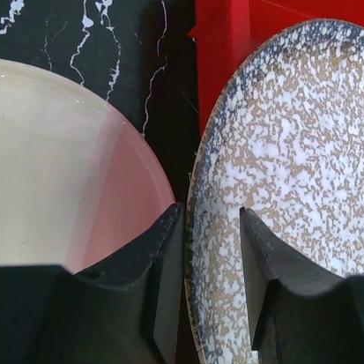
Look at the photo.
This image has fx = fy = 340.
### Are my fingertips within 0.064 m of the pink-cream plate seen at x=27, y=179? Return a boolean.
false

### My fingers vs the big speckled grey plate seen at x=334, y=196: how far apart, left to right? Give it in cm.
Something like 7.2 cm right.

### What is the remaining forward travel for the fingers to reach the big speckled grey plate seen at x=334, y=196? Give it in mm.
The big speckled grey plate seen at x=334, y=196 is 45 mm ahead.

